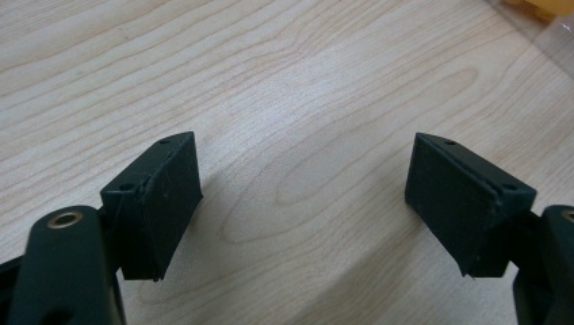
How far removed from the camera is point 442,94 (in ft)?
0.404

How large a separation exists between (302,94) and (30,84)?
11.1 cm

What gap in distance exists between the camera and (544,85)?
0.127 metres

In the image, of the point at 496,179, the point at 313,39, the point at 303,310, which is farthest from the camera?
the point at 313,39

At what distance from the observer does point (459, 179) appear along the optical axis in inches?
2.73

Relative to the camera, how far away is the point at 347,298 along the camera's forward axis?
9.0 cm

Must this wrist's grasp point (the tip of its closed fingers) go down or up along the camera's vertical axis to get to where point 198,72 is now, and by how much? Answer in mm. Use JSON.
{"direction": "up", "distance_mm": 34}

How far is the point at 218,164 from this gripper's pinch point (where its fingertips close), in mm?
30

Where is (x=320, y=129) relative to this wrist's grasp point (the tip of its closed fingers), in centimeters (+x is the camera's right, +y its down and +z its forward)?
(0.8, -0.8, 0.7)

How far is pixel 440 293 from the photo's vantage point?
0.301 ft

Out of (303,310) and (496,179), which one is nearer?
(496,179)

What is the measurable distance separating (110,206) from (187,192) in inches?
1.03

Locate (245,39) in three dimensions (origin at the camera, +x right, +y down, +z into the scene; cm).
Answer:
(-1.9, -5.5, 13.2)

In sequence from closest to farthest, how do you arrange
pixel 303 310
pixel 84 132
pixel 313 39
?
pixel 303 310 < pixel 84 132 < pixel 313 39

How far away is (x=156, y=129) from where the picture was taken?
0.113m

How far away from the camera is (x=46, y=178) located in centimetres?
10.3

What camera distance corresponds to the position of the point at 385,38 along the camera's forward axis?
0.442 feet

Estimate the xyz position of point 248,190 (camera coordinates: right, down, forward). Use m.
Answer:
(-0.014, 0.010, 0.104)

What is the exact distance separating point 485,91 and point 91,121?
161 mm

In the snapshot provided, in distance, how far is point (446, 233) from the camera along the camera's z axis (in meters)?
0.075

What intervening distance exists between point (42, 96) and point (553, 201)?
0.651 ft

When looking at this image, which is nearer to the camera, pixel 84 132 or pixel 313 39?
pixel 84 132

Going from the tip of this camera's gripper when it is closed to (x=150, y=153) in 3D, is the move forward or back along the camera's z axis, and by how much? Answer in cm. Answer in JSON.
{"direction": "back", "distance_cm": 3.2}

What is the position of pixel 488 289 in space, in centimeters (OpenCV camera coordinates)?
(6.4, 4.0, 9.2)

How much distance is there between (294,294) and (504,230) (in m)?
0.059
